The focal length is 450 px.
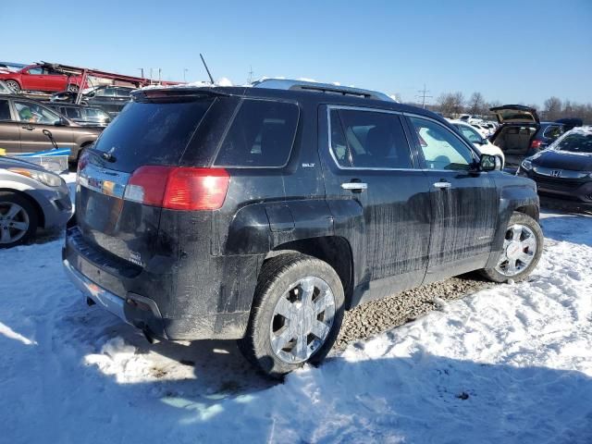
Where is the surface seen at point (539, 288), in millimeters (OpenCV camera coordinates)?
(2583, 701, 4789)

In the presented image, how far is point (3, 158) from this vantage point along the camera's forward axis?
5711 mm

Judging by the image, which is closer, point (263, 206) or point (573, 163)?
point (263, 206)

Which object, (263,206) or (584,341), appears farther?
(584,341)

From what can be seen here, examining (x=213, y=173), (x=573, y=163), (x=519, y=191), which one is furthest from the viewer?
(x=573, y=163)

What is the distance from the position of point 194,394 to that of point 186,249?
1006mm

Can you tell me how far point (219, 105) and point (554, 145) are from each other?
9.88 m

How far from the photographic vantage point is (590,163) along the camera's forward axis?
8773 millimetres

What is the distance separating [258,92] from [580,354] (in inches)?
119

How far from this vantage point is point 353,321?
3936 millimetres

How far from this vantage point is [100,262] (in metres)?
2.84

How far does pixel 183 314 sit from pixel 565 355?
110 inches

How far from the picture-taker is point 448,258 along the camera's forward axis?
404 centimetres

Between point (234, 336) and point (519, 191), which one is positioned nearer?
point (234, 336)

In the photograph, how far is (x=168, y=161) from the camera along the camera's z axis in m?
2.58

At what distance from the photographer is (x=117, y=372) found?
2.98 meters

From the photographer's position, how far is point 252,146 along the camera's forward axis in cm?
275

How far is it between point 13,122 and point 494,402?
10.0 metres

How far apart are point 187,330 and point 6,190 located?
390cm

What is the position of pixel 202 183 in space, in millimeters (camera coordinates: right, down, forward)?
(-519, -212, 2496)

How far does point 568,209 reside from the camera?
9.13 metres

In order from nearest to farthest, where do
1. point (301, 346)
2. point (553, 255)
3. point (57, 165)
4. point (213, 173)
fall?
point (213, 173), point (301, 346), point (553, 255), point (57, 165)

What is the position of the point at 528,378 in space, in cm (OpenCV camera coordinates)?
(160, 108, 311)
